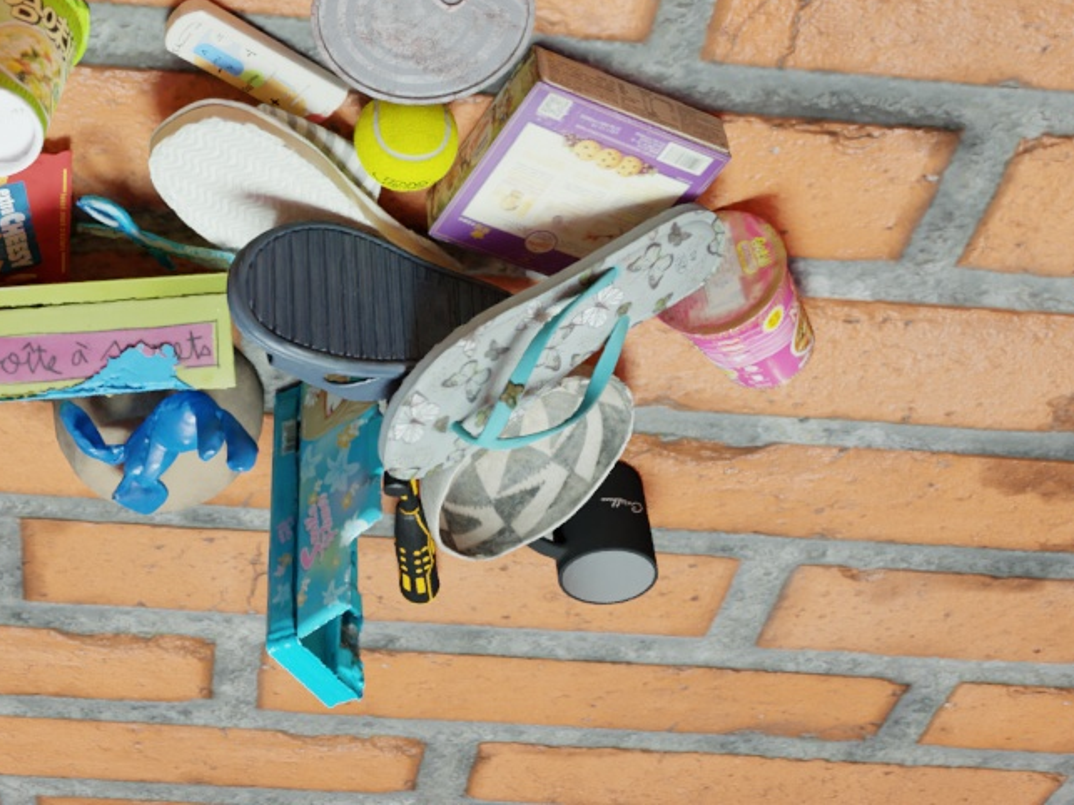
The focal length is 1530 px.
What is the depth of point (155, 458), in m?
1.01
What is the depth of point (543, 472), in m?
1.10
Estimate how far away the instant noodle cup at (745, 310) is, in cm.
105.4
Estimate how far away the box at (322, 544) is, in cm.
109.4
